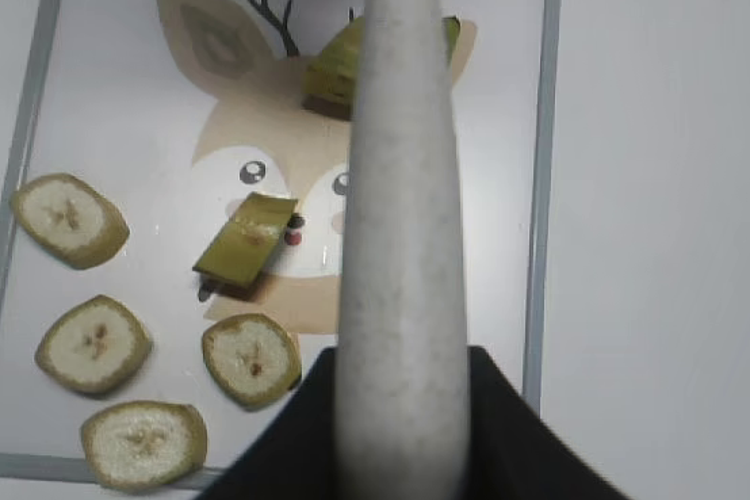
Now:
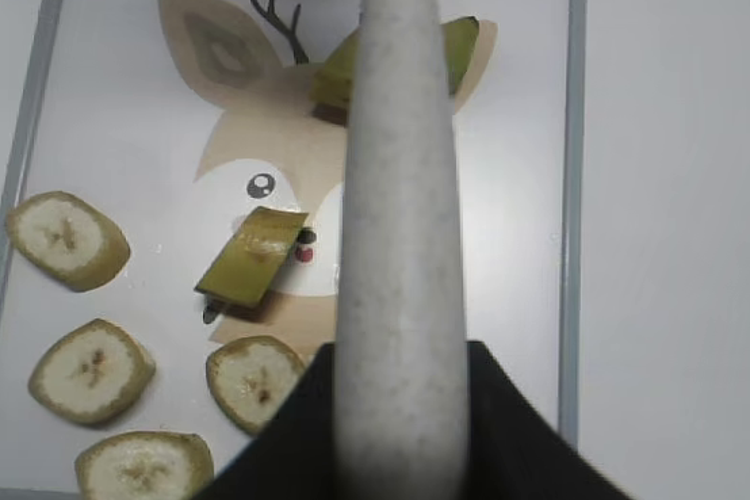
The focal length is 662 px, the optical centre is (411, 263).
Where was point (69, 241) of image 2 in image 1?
[72, 221]
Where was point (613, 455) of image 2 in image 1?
[576, 426]
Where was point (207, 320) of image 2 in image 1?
[202, 298]
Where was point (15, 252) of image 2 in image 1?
[19, 230]
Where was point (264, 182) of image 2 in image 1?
[256, 169]
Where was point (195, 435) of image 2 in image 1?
[191, 406]
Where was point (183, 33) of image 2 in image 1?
[179, 24]
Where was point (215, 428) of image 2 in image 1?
[210, 399]
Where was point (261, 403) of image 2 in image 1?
[254, 375]
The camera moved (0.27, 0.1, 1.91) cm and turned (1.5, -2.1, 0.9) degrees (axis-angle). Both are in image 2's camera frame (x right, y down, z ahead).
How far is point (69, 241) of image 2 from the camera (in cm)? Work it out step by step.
Same point in image 1: (72, 221)
Lens distortion: small
Corrected for the turn = (72, 221) rotated by (-1.5, 2.1, -0.9) degrees = (102, 244)
Shift in x = 102 − 69 = 33 px
Pixels from centre = 102 − 411 = -309 px
Depth = (focal length × move right − pixels from centre × move ahead) / shift = (662 × 0.27 − (-309) × 1.91) / 33 = (178.74 − (-590.19)) / 33 = 768.93 / 33 = 23.3 cm
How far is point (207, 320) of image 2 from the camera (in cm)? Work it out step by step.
Same point in image 1: (202, 298)
Lens distortion: small
Corrected for the turn = (202, 298) rotated by (-1.5, 2.1, -0.9) degrees = (229, 318)
Shift in x = 229 − 207 = 22 px
Pixels from centre = 229 − 411 = -182 px
Depth = (focal length × move right − pixels from centre × move ahead) / shift = (662 × 0.27 − (-182) × 1.91) / 22 = (178.74 − (-347.62)) / 22 = 526.36 / 22 = 23.9 cm
